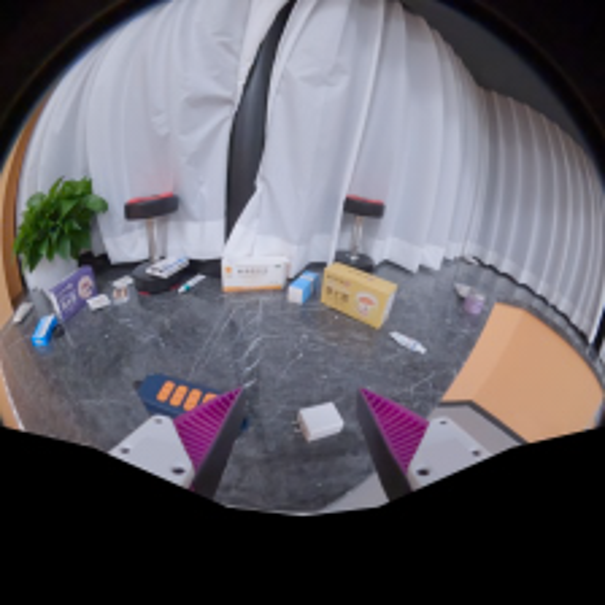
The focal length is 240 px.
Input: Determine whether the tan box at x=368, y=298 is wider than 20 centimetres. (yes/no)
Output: no
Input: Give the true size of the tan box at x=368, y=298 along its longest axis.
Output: approx. 17.8 centimetres
